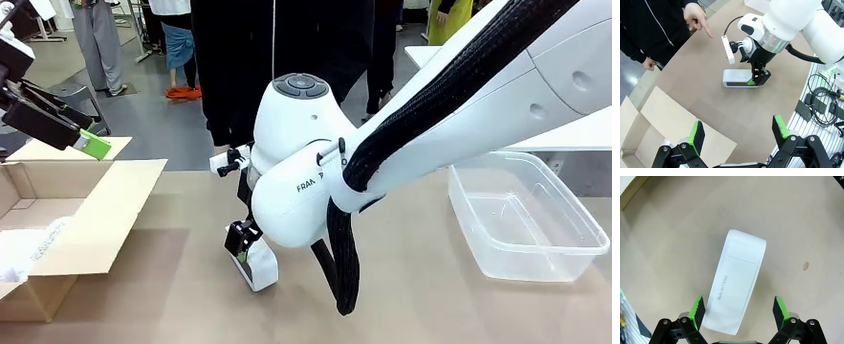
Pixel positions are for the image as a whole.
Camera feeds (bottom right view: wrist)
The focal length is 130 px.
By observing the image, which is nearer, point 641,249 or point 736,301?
point 736,301

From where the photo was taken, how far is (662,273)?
0.221 meters

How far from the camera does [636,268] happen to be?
22.6 cm

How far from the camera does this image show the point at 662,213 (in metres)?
0.218

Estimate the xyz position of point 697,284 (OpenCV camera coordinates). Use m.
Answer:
(-0.061, 0.039, 0.217)

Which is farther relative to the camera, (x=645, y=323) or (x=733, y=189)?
(x=645, y=323)

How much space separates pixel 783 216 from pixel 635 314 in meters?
0.588

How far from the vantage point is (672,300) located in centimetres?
22.1

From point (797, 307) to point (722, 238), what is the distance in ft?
0.614

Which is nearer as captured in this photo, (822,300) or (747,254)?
(747,254)

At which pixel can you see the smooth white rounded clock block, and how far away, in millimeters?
(737,280), 139 millimeters

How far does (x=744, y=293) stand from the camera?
0.140 metres

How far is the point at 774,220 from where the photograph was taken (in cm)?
20.4

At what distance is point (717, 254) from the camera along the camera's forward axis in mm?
213

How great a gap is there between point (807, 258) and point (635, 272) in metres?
0.354

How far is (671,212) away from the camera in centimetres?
21.6

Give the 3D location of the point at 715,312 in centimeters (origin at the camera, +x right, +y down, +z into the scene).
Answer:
(-2.0, 5.9, 14.3)

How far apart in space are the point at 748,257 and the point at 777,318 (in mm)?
71
